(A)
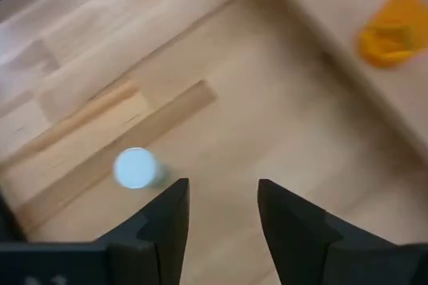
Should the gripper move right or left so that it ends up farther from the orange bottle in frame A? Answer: left
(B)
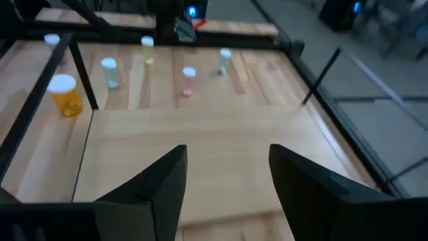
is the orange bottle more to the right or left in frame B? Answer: left
